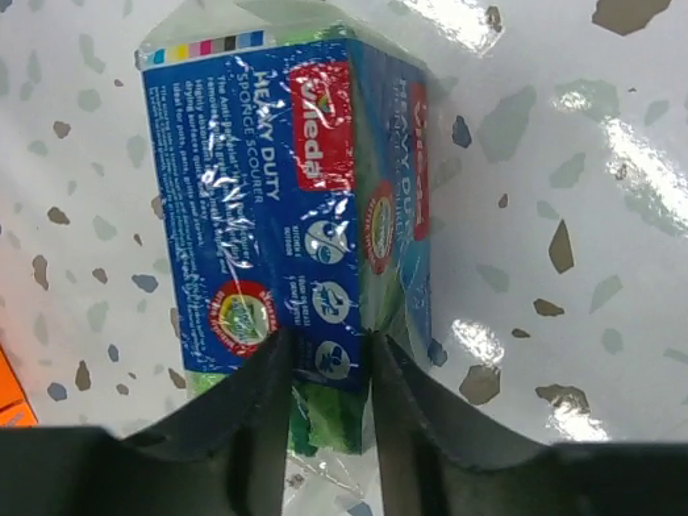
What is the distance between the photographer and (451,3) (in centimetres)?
18.0

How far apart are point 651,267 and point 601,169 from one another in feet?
0.12

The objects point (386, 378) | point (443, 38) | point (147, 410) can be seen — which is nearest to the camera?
point (386, 378)

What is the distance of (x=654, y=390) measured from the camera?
180 millimetres

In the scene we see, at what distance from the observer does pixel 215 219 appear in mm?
143

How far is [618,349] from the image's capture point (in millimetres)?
181

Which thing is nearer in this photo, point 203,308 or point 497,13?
point 203,308

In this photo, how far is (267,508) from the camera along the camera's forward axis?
0.09 meters

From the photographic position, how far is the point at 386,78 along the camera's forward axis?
145 mm

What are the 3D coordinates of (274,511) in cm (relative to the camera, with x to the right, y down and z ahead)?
(-1.3, 4.8, 9.6)

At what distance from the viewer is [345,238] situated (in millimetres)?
130

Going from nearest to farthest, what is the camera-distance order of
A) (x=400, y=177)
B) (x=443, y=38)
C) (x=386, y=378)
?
(x=386, y=378) → (x=400, y=177) → (x=443, y=38)

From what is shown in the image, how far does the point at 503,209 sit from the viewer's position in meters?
0.19

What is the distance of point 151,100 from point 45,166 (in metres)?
0.16

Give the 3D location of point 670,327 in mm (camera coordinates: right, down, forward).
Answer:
(110, 23, 174)

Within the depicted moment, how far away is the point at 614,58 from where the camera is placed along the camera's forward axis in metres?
0.17

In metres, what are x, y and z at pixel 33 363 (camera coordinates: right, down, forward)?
(-0.182, 0.062, 0.296)

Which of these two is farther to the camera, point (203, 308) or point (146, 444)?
point (203, 308)

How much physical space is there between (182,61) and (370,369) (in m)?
0.10

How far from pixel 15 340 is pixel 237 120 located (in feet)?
0.82

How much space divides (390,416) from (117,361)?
218mm

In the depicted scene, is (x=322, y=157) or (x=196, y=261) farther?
(x=196, y=261)

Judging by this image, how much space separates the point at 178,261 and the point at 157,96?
4.6 centimetres
